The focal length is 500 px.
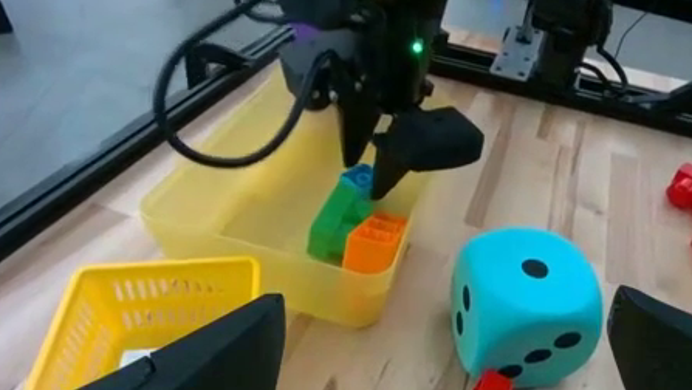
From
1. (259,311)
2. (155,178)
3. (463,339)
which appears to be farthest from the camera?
(155,178)

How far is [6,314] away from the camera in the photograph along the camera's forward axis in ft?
1.229

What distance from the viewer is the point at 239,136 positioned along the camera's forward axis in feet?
1.571

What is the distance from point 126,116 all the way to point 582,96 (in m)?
2.168

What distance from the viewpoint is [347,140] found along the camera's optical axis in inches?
17.49

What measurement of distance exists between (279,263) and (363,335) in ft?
0.268

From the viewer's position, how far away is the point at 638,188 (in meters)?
0.506

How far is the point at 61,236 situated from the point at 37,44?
9.689 ft

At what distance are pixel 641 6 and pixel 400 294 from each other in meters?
0.900

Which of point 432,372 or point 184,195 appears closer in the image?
point 432,372

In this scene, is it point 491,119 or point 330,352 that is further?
point 491,119

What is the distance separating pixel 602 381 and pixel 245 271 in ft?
0.847

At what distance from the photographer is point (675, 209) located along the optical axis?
479 millimetres

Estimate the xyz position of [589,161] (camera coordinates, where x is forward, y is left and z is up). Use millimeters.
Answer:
(543, -275, 38)

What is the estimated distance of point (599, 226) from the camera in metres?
0.457

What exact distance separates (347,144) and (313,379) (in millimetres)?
204

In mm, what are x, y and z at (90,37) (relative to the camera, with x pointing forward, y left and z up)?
(3003, 1408, 868)

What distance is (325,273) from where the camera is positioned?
1.074 ft

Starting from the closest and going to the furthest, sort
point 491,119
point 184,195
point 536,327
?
point 536,327 → point 184,195 → point 491,119

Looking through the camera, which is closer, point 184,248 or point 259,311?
point 259,311

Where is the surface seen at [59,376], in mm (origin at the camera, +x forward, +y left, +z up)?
(287, 156, -100)

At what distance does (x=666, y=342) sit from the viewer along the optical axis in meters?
0.079

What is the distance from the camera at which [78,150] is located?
7.066 feet
